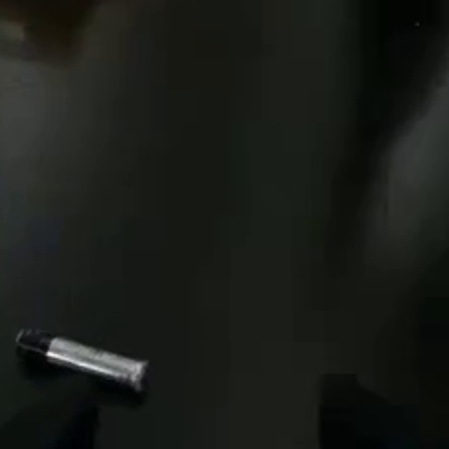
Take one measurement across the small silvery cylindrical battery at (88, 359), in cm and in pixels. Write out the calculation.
Real size ≈ 4.6 cm
Edges: (16, 337), (143, 377)
Size in pixels = √((143 - 16)² + (377 - 337)²) = 133 px
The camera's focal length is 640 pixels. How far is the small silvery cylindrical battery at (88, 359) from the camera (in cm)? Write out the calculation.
Distance = focal length · real size / size in pixels = 640 · 4.6 / 133 = 22.1 cm
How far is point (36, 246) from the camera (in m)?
0.258
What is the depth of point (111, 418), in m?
0.200
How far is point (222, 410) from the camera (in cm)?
20.1
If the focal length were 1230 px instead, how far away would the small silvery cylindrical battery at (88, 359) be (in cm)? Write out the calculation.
Distance = focal length · real size / size in pixels = 1230 · 4.6 / 133 = 42.5 cm
